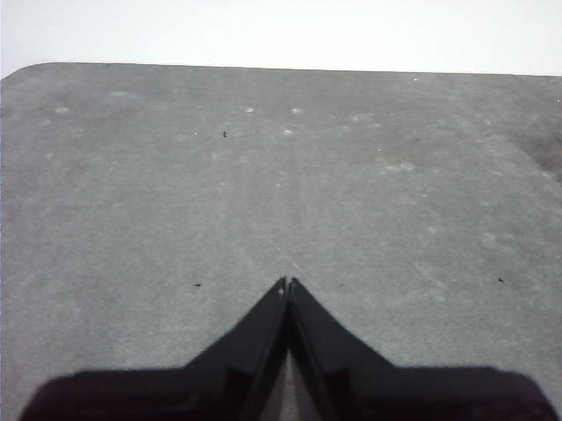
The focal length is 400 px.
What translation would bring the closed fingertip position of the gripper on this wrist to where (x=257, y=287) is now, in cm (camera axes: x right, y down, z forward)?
(-2.1, 2.6, 14.2)

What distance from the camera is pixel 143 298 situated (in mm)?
262

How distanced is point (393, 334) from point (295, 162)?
226mm

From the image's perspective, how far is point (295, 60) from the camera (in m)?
0.694

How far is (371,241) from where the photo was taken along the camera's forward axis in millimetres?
321

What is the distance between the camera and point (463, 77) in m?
0.700

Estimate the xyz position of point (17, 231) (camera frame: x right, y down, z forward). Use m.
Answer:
(-0.210, 0.016, 0.310)

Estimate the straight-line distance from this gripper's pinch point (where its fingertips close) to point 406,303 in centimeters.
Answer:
16.2

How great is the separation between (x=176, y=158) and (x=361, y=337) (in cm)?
27.1

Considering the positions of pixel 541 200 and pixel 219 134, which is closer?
pixel 541 200

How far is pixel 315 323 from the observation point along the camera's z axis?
9.8 cm

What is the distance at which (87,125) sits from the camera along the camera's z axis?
0.472 m

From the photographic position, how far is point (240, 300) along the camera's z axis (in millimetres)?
264

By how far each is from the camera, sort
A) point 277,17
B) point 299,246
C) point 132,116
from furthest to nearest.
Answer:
point 277,17
point 132,116
point 299,246

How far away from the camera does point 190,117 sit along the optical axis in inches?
19.96

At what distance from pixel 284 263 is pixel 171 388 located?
0.242 m

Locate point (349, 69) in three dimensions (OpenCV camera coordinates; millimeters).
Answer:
(109, -251, 708)

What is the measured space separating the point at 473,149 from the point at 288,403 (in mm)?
382

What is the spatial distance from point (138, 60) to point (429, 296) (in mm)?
620

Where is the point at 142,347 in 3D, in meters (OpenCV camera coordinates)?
(-0.084, 0.079, 0.232)

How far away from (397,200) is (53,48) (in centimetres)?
62.5

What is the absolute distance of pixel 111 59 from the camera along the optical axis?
0.675 meters

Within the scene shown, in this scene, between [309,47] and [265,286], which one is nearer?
[265,286]

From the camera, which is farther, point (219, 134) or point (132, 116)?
point (132, 116)

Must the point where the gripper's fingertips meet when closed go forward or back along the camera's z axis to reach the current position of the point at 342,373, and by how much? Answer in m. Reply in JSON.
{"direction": "back", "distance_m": 0.071}

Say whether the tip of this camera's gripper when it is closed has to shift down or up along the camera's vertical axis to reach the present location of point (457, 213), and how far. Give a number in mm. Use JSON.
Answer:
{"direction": "up", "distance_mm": 25}

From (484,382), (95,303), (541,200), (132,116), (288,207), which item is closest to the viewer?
(484,382)
